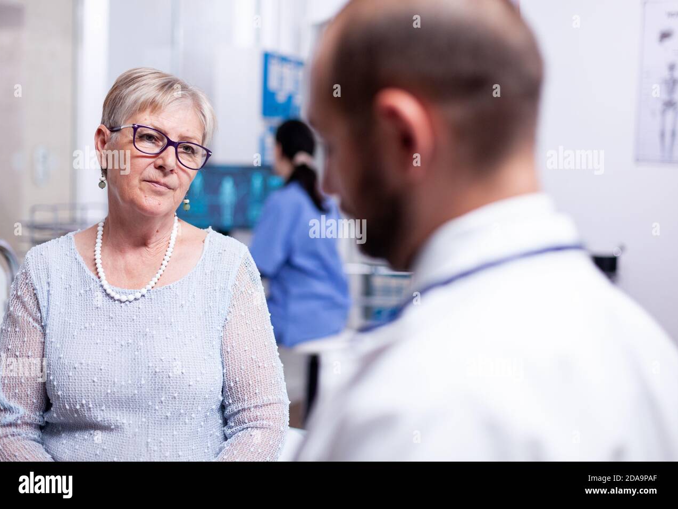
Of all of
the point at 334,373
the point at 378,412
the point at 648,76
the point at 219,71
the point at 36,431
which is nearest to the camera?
the point at 378,412

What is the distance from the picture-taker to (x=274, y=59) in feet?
15.1

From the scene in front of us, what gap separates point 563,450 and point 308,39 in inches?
194

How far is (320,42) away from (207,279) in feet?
2.67

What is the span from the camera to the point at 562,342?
46cm

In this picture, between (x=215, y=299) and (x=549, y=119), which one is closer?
(x=215, y=299)

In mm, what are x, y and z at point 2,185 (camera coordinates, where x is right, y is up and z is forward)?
(-1667, 342, 3432)

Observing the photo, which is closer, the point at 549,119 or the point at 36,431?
the point at 36,431

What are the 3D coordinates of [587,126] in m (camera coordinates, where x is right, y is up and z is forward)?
(1.30, 0.66, 3.61)

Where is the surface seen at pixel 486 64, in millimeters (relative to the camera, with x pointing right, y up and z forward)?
(107, 138, 502)

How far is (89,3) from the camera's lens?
3533 millimetres

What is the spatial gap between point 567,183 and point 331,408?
11.4ft

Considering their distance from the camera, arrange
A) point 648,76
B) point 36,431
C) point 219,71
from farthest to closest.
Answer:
point 219,71 > point 648,76 > point 36,431

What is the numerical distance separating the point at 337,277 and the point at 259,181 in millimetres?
1633

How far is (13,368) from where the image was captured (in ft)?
3.98

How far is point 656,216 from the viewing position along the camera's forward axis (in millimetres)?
3411

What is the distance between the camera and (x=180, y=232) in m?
1.36

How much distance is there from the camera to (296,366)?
4.40 m

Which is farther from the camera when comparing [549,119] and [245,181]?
[245,181]

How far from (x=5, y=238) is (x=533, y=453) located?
3511 mm

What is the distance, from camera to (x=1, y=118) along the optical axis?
3.39 metres

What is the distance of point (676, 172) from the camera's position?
11.0ft
